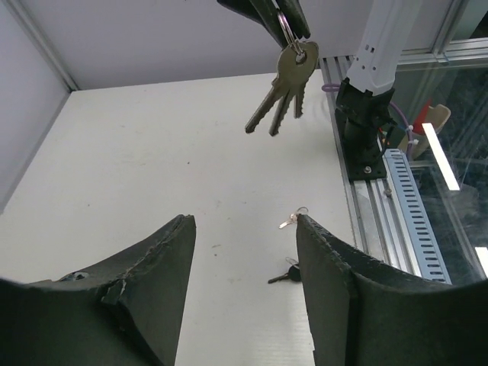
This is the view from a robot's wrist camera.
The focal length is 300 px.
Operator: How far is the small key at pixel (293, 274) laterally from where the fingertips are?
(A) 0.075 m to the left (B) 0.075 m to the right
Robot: (B)
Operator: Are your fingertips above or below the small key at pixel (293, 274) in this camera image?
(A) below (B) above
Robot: (B)
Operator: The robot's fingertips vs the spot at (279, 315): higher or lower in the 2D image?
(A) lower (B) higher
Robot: (B)
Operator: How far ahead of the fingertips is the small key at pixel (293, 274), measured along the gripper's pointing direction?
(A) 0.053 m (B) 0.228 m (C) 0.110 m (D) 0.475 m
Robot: (C)
